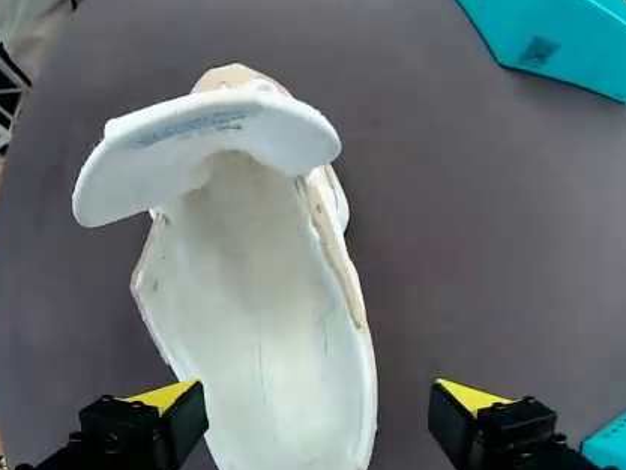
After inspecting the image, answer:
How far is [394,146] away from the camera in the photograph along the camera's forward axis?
247 millimetres

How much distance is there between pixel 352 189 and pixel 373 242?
0.04 m

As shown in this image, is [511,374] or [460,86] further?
[460,86]

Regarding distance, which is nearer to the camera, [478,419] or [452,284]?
[478,419]

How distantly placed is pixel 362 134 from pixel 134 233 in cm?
20.4

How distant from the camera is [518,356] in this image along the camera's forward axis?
19.8cm

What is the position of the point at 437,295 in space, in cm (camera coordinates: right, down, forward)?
(9.0, 4.2, 21.4)

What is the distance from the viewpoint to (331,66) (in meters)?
0.27

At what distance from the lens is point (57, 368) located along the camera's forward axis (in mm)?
198

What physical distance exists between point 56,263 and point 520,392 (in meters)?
0.42

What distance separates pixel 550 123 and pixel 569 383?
267 millimetres

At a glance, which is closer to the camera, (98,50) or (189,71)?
(189,71)

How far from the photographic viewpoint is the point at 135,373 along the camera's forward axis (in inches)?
7.86

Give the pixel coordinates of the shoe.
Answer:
(254, 353)

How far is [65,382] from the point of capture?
0.20 metres

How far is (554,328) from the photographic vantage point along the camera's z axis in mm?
203

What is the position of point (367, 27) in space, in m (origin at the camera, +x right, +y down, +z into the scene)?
(0.058, -0.232, 0.293)

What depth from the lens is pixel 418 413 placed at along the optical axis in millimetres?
190
